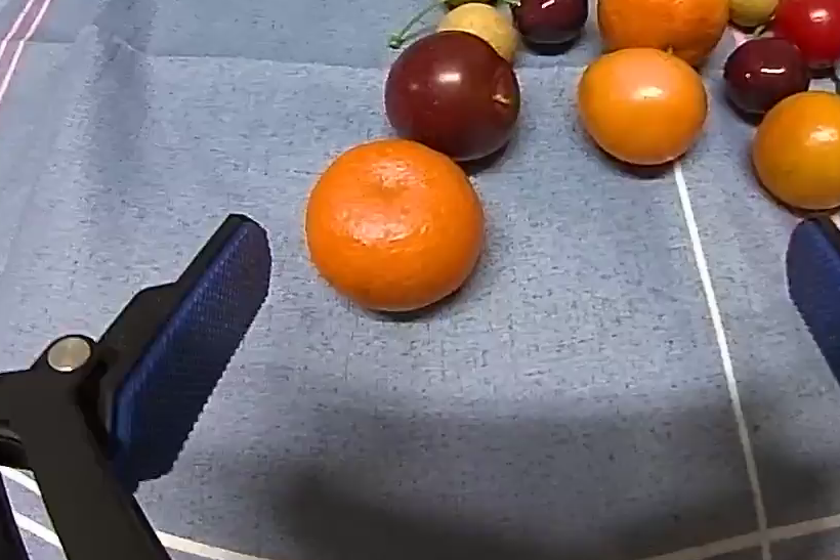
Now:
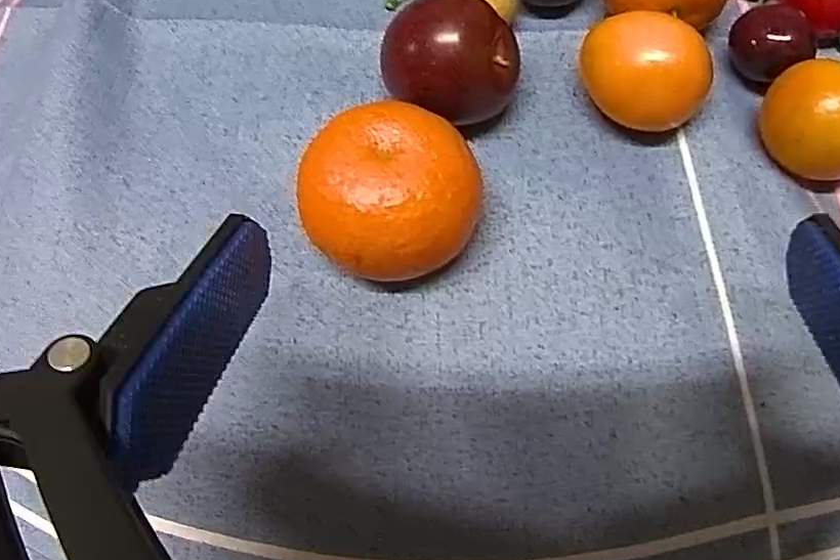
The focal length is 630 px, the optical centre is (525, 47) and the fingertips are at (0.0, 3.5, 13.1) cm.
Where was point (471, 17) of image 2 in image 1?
[472, 57]
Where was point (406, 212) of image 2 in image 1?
[410, 246]
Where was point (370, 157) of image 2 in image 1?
[375, 193]
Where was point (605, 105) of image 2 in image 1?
[603, 140]
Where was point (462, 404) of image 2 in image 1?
[466, 429]
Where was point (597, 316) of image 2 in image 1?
[596, 344]
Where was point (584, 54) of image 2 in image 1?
[582, 90]
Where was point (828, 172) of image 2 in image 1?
[820, 201]
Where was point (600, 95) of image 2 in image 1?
[598, 131]
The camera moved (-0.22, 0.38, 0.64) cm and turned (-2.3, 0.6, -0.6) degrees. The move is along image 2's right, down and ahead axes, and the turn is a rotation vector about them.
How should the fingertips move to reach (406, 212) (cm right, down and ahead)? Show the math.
Match in image 1: (410, 246)
Lens distortion: small
With the camera's turn undone = (410, 246) rotated by (2.3, -0.6, 0.6) degrees = (403, 218)
Shift in y = 218 - 212 = 6 px, too small to triangulate
Depth by eye ~ 13.1 cm
Right of the camera ~ -2.6 cm
Down from the camera ~ 3.6 cm
Offset = (right, down, depth) - fingertips = (-2.6, 3.6, 13.1) - (0.0, 3.5, 13.1) = (-2.6, 0.1, 0.0) cm
If I closed now, would that point be between the fingertips? maybe
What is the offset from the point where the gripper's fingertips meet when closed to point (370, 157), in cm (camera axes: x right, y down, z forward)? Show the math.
Match in image 1: (375, 193)
Lens distortion: small
With the camera's turn undone = (375, 193) rotated by (2.3, -0.6, 0.6) degrees = (368, 165)
Shift in y = 165 - 157 = 8 px, too small to triangulate
Depth by eye ~ 13.6 cm
Right of the camera ~ -3.5 cm
Down from the camera ~ 2.4 cm
Offset = (right, down, depth) - fingertips = (-3.5, 2.4, 13.6) - (0.0, 3.5, 13.1) = (-3.5, -1.1, 0.5) cm
If I closed now, would that point be between the fingertips? maybe
